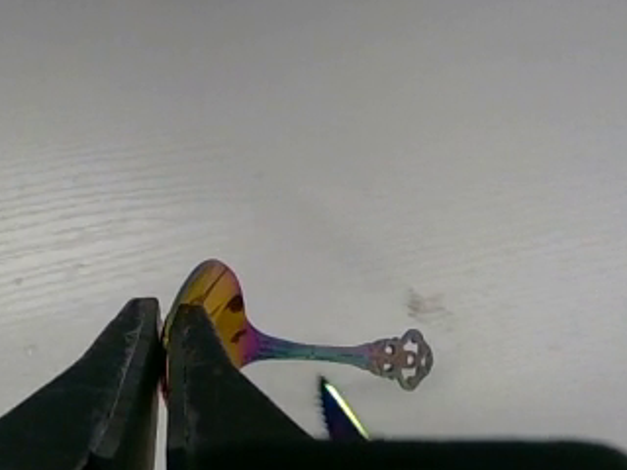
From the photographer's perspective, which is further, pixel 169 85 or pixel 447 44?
pixel 447 44

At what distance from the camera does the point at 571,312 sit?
0.34m

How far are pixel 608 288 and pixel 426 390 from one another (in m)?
0.09

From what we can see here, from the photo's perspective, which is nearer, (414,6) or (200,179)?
(200,179)

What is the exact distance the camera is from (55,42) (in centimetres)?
32.5

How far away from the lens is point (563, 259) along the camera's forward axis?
34.6 cm

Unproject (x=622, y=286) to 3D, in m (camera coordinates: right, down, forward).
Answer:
(0.130, 0.022, 0.348)

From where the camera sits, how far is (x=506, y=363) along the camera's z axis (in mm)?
336

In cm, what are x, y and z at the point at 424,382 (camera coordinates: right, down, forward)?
(4.5, 6.2, 33.0)

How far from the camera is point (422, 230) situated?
33.9 cm

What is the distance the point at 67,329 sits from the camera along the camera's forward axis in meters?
0.31

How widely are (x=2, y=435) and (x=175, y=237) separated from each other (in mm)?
246

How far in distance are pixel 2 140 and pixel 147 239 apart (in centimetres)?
7.7

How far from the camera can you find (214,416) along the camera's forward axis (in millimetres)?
88

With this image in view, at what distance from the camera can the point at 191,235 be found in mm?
323

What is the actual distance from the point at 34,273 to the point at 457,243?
0.18 m

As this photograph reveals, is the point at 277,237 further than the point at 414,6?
No
